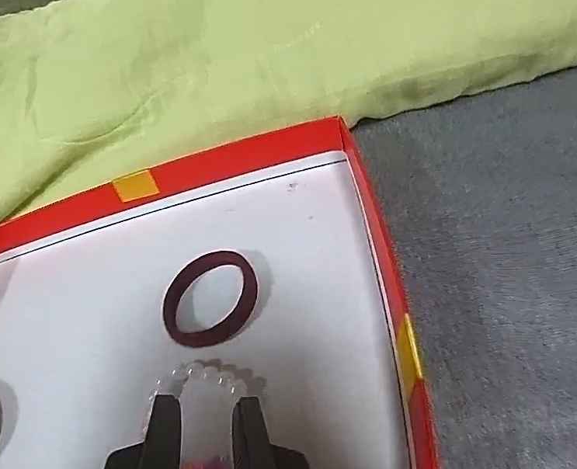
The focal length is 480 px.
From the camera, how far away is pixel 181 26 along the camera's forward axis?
32.0 centimetres

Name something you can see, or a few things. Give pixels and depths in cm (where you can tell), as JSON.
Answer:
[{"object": "clear-and-pink bracelet", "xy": [209, 382]}, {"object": "tray", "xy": [255, 165], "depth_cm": 27.0}, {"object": "maroon ring", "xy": [210, 300]}]

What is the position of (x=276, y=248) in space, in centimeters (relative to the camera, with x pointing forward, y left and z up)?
(23.8, 0.6, -0.7)

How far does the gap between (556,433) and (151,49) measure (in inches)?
12.91

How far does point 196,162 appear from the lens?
0.878 ft

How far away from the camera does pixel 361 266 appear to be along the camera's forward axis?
8.62 inches

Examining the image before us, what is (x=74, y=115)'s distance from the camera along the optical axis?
0.30 metres

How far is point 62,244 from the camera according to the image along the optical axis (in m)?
0.29

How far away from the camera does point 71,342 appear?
230 millimetres

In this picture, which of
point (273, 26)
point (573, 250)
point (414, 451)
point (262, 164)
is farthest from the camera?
point (273, 26)

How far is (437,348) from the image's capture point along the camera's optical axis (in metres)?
0.19

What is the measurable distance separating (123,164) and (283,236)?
0.13 meters

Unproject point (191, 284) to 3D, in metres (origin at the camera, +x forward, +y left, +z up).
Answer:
(0.235, 0.048, -0.025)

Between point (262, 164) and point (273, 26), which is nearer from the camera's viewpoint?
point (262, 164)

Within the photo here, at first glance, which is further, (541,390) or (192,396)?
(192,396)

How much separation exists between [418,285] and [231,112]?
15.3 cm

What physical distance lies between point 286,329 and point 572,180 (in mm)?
180

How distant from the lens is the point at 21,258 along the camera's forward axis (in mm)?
294
